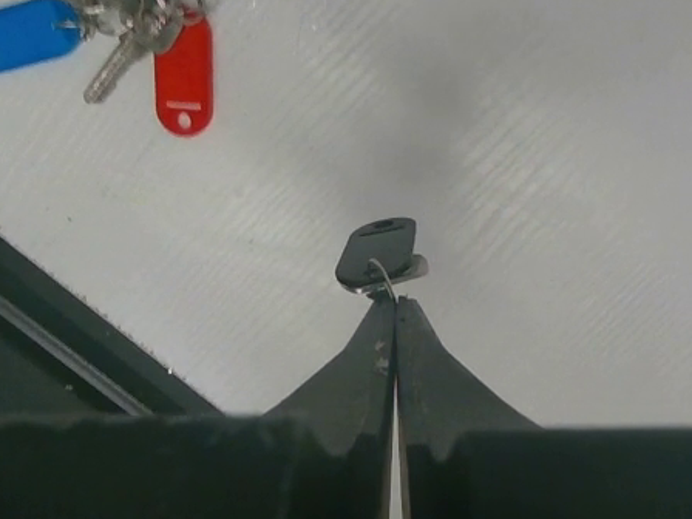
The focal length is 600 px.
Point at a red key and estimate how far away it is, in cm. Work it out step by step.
Pixel: (184, 71)
Edge pixels: (183, 30), (183, 135)
Apparent size = 135 - 30 = 105 px
Real size ≈ 3.9 cm
Distance = focal length * real size / apparent size = 600 * 3.9 / 105 = 22.3 cm
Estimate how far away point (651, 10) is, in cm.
22.1
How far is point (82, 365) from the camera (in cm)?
26.5
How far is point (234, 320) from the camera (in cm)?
25.7
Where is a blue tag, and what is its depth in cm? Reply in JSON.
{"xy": [30, 33], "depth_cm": 22.3}
